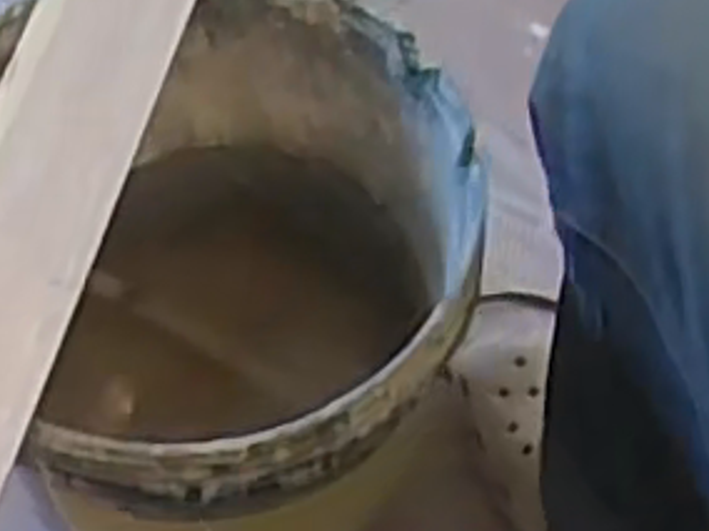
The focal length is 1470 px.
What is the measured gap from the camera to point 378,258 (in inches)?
39.78

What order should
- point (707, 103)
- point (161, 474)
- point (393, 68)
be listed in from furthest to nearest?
point (393, 68)
point (161, 474)
point (707, 103)

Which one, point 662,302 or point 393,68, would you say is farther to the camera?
point 393,68

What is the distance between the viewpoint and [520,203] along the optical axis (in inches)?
44.54

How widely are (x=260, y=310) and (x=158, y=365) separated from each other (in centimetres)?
8.0

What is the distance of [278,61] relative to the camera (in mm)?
881

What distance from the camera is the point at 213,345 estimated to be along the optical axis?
97.4cm

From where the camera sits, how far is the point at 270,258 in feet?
3.261

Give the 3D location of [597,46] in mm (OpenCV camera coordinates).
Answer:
(108, -98, 651)

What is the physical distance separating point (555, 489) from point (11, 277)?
0.374m

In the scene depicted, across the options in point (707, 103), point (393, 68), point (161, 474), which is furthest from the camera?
point (393, 68)

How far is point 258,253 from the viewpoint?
992 millimetres

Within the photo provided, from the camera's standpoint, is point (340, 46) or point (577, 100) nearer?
point (577, 100)

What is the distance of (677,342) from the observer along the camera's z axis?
649mm

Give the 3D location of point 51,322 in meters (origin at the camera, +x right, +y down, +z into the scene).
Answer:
(-0.142, 0.027, 0.681)

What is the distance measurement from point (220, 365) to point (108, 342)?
3.03 inches

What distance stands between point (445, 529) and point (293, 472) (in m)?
0.255

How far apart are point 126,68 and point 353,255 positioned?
0.312 meters

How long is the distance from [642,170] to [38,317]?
0.285m

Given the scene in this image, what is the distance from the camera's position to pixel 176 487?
0.681 metres

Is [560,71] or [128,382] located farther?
[128,382]

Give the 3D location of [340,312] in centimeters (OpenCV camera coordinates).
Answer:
(-0.9, 3.2, 100.0)

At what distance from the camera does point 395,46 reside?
0.796 meters
